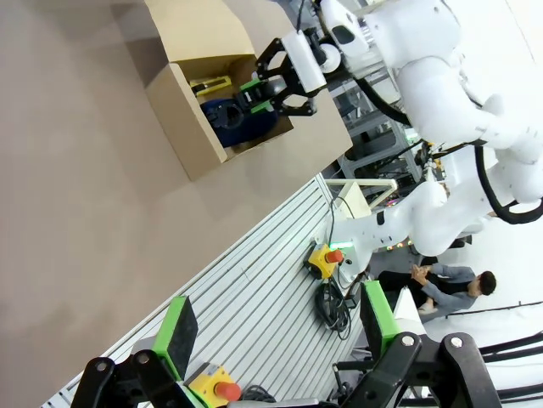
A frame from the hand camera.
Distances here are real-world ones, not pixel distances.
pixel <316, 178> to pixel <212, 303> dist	23.7 inches
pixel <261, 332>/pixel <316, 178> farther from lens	Pixel <316, 178>
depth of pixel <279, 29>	34.9 inches
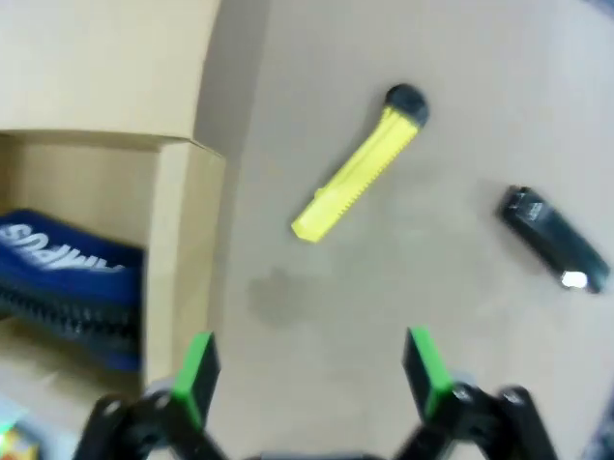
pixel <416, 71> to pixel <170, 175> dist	8.1 inches
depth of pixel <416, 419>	11.0 inches
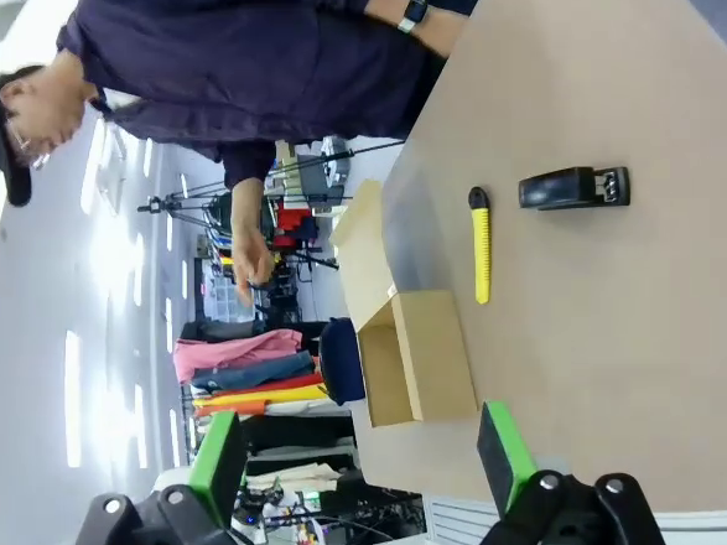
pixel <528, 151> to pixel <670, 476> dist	13.7 inches
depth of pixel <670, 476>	10.9 inches
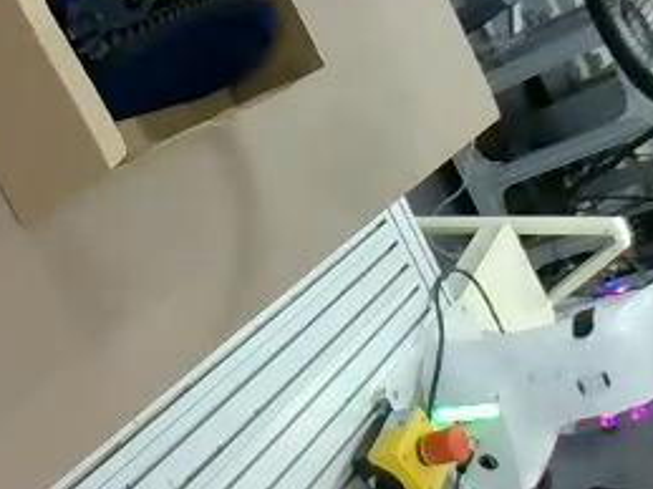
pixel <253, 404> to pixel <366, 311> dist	8.6 inches
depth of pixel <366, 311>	38.7 inches
